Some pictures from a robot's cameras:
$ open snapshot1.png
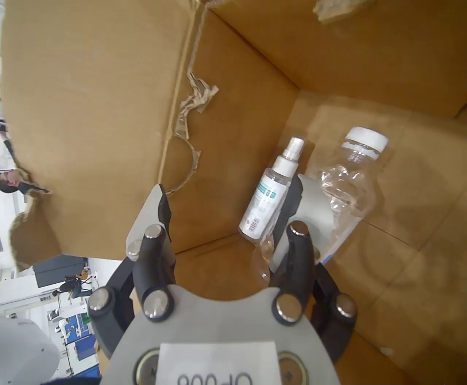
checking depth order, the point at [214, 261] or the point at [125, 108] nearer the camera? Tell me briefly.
Looks like the point at [125, 108].

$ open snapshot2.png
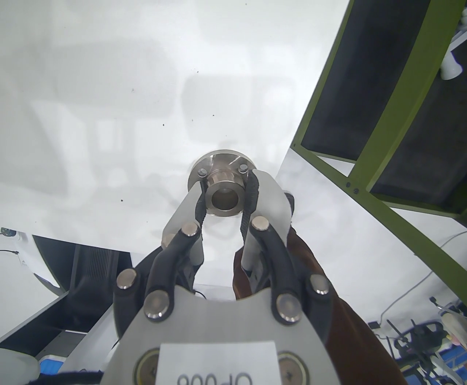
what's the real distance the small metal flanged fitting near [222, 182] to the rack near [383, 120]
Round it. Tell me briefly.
About 36 cm.

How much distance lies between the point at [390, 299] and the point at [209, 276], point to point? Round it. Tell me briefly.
Roughly 170 cm.

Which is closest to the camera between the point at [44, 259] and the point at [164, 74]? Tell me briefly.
That's the point at [164, 74].

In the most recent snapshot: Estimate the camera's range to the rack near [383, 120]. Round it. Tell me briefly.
The rack near [383, 120] sits about 30 cm away.

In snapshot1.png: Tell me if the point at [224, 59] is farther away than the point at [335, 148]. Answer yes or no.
no

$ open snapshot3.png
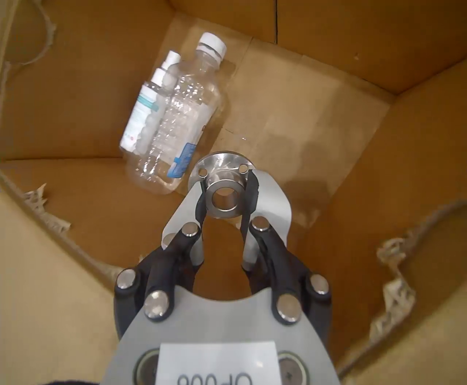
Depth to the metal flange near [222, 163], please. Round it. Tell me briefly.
About 13 cm from the camera.

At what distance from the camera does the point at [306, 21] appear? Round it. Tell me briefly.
Estimated at 14 cm.

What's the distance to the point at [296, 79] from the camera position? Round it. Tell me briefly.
Somewhere near 19 cm.

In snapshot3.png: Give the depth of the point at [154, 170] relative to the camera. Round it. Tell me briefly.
20 cm, roughly.

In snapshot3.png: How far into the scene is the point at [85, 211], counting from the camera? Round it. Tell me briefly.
Estimated at 15 cm.

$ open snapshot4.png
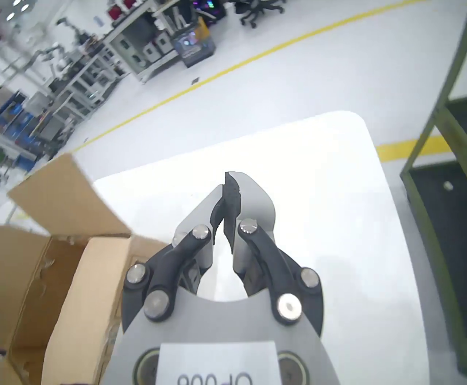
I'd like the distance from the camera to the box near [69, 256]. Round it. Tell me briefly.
Its depth is about 39 cm.

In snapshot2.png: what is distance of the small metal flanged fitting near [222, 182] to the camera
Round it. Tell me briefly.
I'd say 12 cm.

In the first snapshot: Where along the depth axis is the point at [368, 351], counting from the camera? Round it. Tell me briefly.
About 16 cm.

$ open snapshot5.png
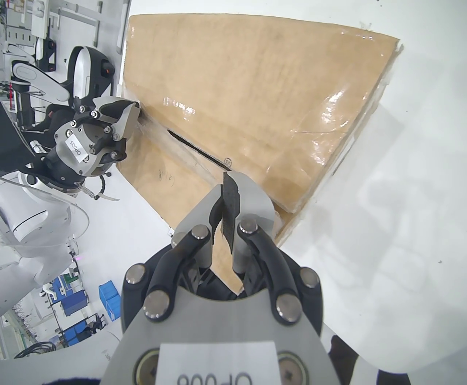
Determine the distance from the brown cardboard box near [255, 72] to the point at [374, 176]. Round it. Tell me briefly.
They're about 21 cm apart.

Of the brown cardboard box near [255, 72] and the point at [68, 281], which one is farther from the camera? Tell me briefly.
That would be the point at [68, 281].

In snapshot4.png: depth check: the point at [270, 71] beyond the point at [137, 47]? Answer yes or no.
no

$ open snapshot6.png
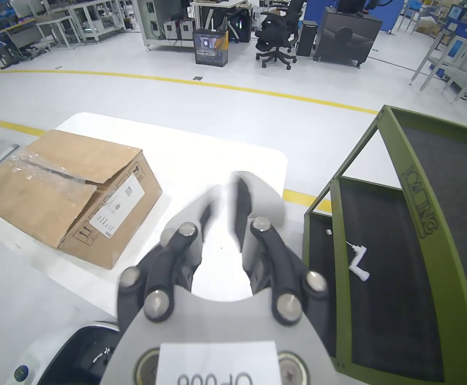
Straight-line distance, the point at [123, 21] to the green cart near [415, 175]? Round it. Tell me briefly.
Around 594 cm, point to point.

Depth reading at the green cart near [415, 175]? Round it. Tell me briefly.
Depth: 34 cm.

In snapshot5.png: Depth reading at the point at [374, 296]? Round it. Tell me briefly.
The depth is 24 cm.

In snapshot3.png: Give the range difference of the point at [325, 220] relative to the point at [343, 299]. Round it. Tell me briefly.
8 cm behind.

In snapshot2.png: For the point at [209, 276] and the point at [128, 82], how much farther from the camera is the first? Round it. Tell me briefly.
Roughly 113 cm.

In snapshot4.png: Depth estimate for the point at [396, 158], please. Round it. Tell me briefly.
Estimated at 79 cm.

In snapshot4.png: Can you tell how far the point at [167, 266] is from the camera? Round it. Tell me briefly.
It's 7 cm away.

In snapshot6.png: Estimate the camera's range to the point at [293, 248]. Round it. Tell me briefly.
Somewhere near 101 cm.

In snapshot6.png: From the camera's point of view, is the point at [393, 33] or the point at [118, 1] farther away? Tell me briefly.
Farther: the point at [393, 33]

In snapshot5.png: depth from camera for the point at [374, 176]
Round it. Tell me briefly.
22 cm from the camera.

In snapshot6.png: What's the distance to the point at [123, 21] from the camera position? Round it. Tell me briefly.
Maybe 381 cm.

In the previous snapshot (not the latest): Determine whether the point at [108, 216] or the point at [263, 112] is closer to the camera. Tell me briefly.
the point at [263, 112]

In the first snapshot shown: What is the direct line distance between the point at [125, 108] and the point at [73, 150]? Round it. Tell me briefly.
Straight line: 5 cm.

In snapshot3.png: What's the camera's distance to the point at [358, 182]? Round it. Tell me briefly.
Looks like 16 cm.

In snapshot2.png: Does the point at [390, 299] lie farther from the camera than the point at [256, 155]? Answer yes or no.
yes

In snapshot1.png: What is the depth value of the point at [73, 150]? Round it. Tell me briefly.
Depth: 12 cm.

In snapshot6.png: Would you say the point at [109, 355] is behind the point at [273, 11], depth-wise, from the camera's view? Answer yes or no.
no

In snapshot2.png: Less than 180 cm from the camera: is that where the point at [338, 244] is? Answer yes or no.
yes

